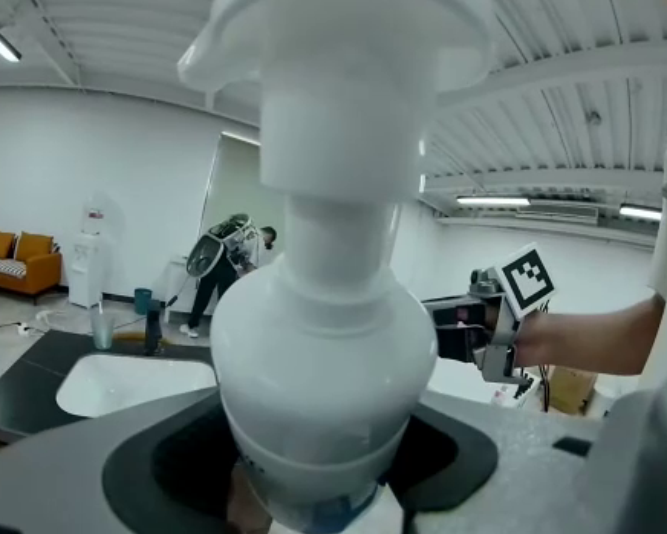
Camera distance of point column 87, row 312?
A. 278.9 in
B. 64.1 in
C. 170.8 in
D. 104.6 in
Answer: B
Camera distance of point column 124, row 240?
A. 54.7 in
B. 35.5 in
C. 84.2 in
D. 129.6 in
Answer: C
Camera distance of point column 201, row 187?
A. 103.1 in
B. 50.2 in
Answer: A
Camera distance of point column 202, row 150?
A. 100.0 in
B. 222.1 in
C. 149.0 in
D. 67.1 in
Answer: A
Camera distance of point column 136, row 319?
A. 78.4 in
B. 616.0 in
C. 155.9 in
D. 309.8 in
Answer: A
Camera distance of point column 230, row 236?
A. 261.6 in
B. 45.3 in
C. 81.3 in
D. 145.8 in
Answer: C
